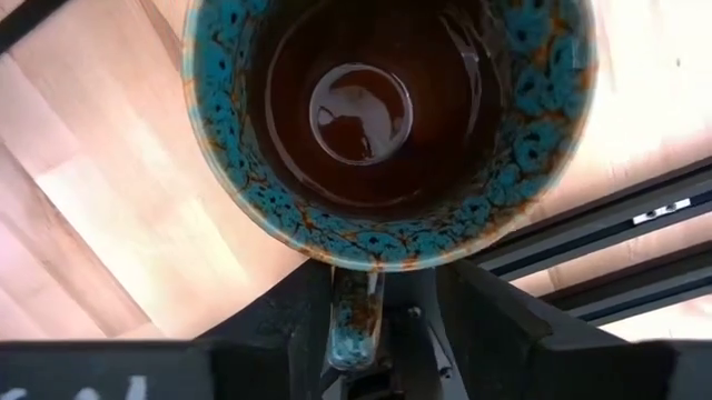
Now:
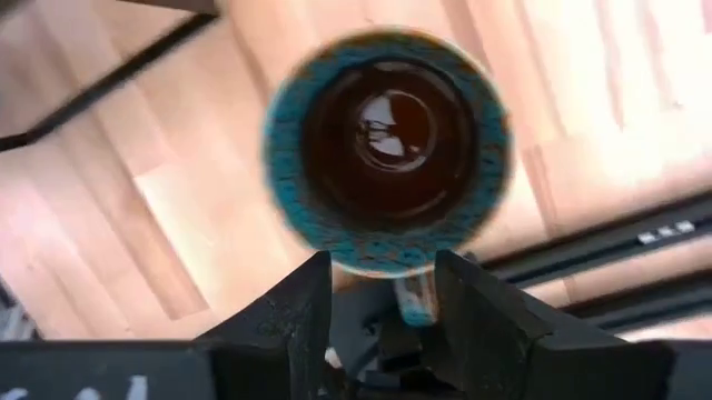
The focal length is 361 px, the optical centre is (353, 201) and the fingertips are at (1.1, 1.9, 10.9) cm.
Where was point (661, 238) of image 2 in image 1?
[654, 217]
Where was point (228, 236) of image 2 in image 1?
[161, 240]
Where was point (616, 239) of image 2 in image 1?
[607, 221]
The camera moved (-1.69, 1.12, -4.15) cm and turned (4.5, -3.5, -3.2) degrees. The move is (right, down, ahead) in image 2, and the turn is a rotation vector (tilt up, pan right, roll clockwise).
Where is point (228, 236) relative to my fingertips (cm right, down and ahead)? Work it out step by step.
Same point in image 1: (161, 240)
Lens distortion: small
Without the rotation = (161, 240) rotated by (-4.5, 3.5, 3.2) degrees = (184, 257)
Disparity in x = 184 - 228 = -44 px
Pixels from centre = 184 - 353 = -169 px
Depth = (focal length * move right - pixels from centre * move ahead) / disparity = (361 * (-1.69) - (-169) * (-4.15)) / (-44) = (-610.09 - 701.35) / (-44) = -1311.44 / (-44) = 29.8 cm
Right of the camera = (x - centre x) * depth / focal length = (228 - 353) * 29.8 / 361 = -10.3 cm
Down from the camera = (y - centre y) * depth / focal length = (236 - 201) * 29.8 / 361 = 2.9 cm
From the fingertips = (right, down, depth) - fingertips = (-10.3, 2.9, 29.8) - (1.1, 1.9, 10.9) = (-11.4, 1.0, 18.9) cm
Would closing now pinch that exact spot? no
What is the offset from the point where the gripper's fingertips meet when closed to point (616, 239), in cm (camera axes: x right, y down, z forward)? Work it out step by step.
Same point in image 1: (607, 221)
Lens distortion: small
Without the rotation = (607, 221) rotated by (-4.5, 3.5, 3.2) degrees = (642, 267)
Disparity in y = 267 - 239 = 28 px
Pixels from centre = 267 - 201 = 66 px
Depth = (focal length * move down - pixels from centre * move ahead) / disparity = (361 * 1.12 - 66 * (-4.15)) / 28 = (404.32 - (-273.9)) / 28 = 678.22 / 28 = 24.2 cm
Right of the camera ≈ 17.9 cm
Down from the camera ≈ 2.6 cm
From the fingertips = (right, down, depth) - fingertips = (17.9, 2.6, 24.2) - (1.1, 1.9, 10.9) = (16.8, 0.7, 13.3) cm
Would closing now pinch that exact spot? no
